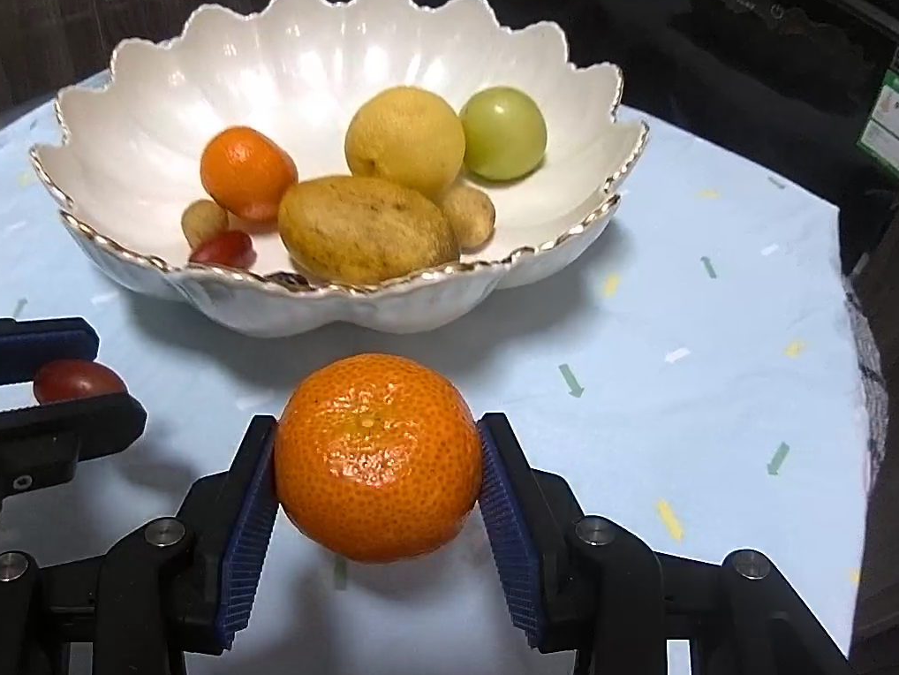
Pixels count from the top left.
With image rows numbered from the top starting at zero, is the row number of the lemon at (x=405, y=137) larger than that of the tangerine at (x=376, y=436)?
no

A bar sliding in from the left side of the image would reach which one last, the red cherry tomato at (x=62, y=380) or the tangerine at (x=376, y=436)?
the tangerine

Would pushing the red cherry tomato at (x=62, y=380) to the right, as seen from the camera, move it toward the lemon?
yes

